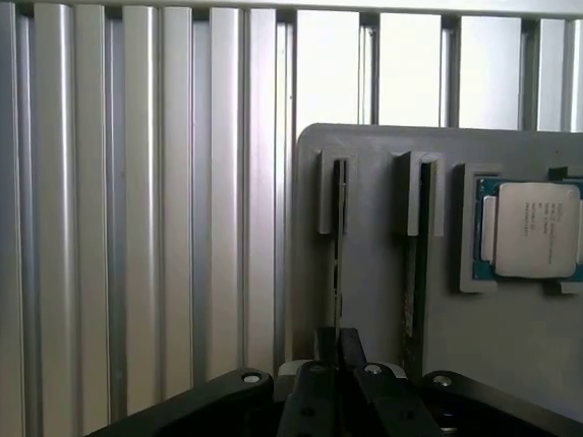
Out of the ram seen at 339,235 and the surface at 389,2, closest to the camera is the ram seen at 339,235.
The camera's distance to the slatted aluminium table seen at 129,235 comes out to 0.193m.
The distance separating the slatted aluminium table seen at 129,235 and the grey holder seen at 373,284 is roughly 0.118m.
